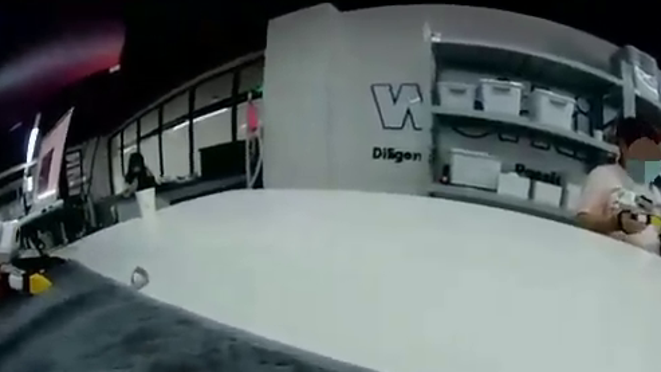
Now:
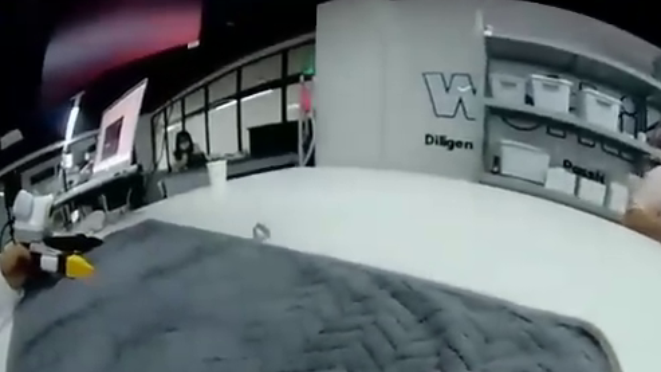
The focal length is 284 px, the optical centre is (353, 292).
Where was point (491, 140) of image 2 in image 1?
[441, 149]
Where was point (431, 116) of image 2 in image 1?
[378, 128]
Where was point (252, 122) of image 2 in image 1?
[203, 143]
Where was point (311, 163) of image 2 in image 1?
[259, 184]
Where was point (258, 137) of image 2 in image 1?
[207, 158]
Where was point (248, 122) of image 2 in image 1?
[199, 143]
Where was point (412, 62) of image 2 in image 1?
[360, 75]
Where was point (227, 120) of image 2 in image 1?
[179, 141]
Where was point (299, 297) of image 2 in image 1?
[127, 370]
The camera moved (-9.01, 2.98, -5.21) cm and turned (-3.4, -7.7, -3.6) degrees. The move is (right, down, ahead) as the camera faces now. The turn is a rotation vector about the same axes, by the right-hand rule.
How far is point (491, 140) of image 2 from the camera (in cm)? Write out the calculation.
Same point in image 1: (441, 149)
Lens distortion: too large to triangulate
Estimated depth ≈ 202.1 cm
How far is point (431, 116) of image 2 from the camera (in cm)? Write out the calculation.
Same point in image 1: (378, 128)
Lens distortion: too large to triangulate
Estimated depth ≈ 219.2 cm
